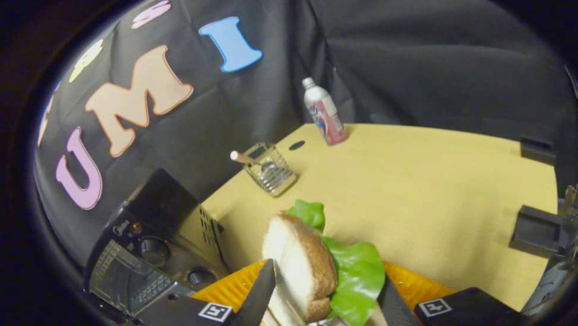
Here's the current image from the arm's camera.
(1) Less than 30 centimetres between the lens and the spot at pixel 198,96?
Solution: Nope.
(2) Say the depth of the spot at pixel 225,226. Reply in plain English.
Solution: The estimated depth of the spot at pixel 225,226 from the camera is 39.1 centimetres.
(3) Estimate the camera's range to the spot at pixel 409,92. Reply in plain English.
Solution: The range from the camera to the spot at pixel 409,92 is 61.6 centimetres.
